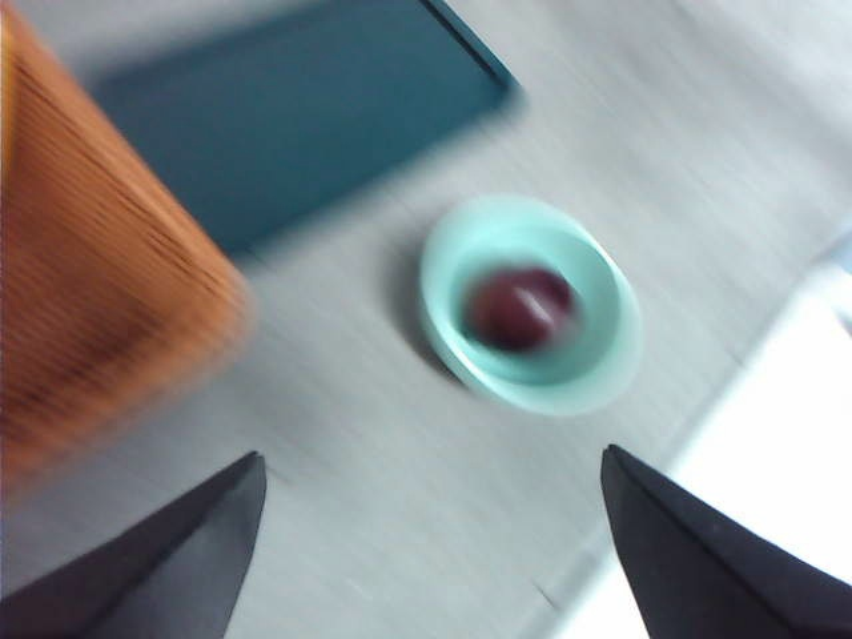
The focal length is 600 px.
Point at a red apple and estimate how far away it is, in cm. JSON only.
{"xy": [519, 306], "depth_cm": 32.5}
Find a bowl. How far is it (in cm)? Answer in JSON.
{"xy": [493, 233], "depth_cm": 36.0}
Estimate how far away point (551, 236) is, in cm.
36.3
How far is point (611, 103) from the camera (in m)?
0.486
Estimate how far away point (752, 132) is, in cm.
52.7
